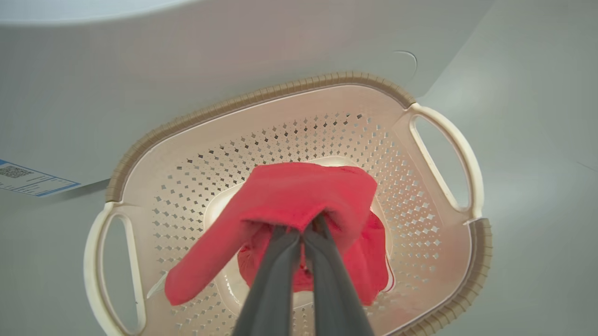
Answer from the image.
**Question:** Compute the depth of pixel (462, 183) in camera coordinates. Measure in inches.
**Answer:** 14.1

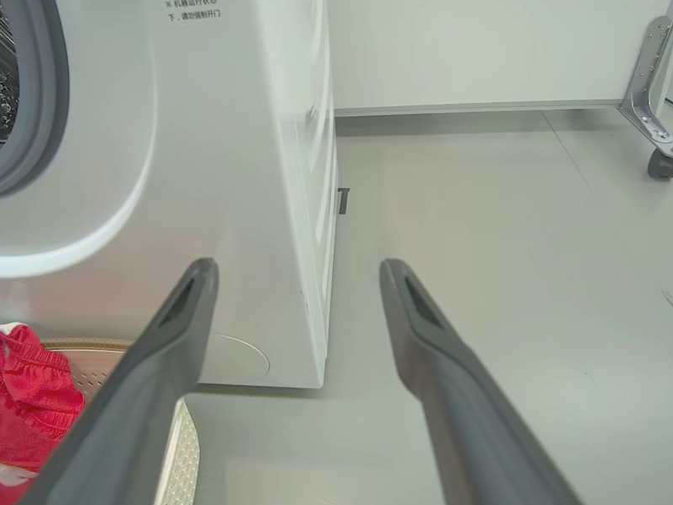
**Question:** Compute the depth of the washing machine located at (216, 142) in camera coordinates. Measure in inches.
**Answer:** 9.4

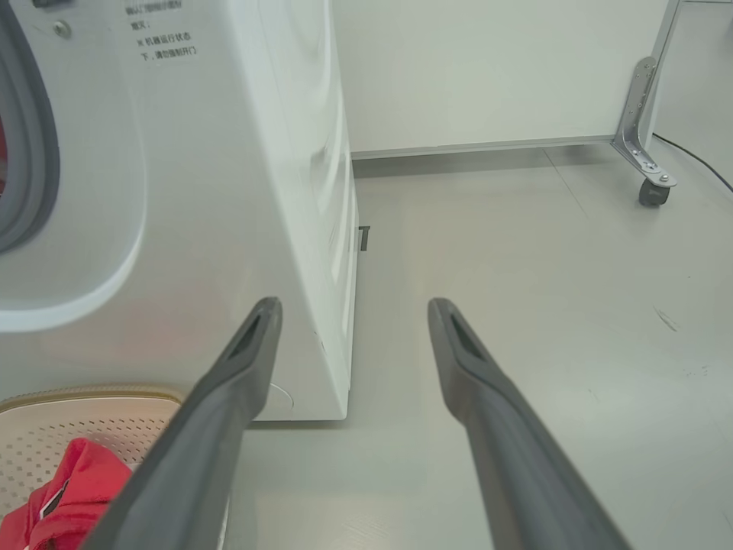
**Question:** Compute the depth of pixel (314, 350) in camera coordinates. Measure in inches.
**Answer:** 12.5

